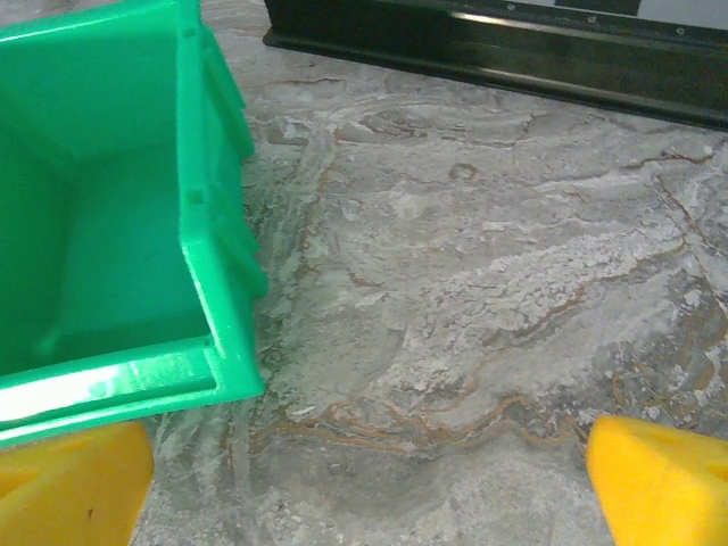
is point [643, 515] nearer to camera compared to point [245, 270]
Answer: yes
is point [122, 433] nearer to camera compared to point [667, 248]
Answer: yes
is point [680, 294] nearer to camera compared to point [598, 180]
Answer: yes
How far does point [680, 294] sit from point [598, 180] in centimetres?
Answer: 6.7 centimeters
